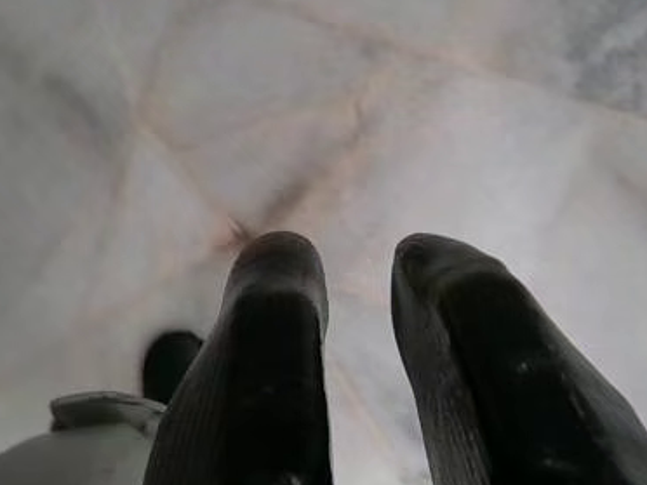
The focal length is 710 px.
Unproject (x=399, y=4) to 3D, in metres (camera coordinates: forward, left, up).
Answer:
(0.660, -0.071, 0.227)

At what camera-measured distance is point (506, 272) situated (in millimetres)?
79

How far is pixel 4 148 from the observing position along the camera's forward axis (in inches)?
24.13

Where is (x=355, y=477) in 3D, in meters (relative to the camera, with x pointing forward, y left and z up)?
(0.653, -0.029, -0.214)

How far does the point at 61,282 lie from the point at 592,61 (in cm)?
54.4

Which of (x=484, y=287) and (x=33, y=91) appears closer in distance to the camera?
(x=484, y=287)

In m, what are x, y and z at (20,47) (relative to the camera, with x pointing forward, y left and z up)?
(0.613, 0.276, 0.177)

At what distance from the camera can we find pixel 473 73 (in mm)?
670

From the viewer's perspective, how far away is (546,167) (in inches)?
26.74

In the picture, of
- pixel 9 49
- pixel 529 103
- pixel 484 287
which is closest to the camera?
pixel 484 287

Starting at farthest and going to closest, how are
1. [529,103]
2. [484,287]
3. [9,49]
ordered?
[529,103]
[9,49]
[484,287]

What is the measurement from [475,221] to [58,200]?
1.268 ft

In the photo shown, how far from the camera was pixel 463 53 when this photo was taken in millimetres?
669

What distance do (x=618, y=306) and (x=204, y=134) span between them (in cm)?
42.5

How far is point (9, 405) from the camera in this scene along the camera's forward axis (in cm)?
61.4

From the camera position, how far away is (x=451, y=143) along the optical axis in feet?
2.188

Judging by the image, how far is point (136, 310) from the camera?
629 millimetres

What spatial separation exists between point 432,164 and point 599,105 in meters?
0.176

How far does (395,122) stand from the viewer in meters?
0.660

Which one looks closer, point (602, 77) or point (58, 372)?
point (58, 372)

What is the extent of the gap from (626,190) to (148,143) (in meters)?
0.458

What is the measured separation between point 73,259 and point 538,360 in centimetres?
60.7
